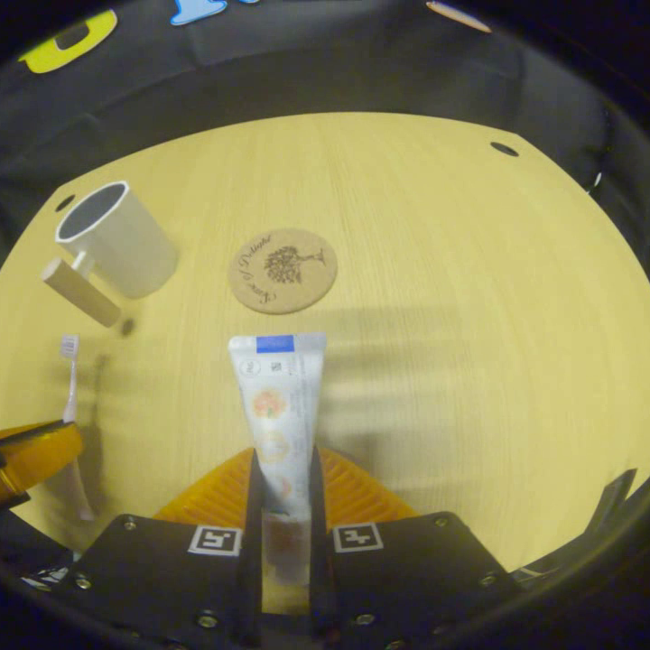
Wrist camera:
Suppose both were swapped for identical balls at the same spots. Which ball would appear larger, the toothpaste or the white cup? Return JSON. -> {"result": "the toothpaste"}
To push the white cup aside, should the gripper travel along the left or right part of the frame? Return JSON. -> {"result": "left"}
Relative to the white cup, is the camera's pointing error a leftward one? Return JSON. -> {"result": "no"}
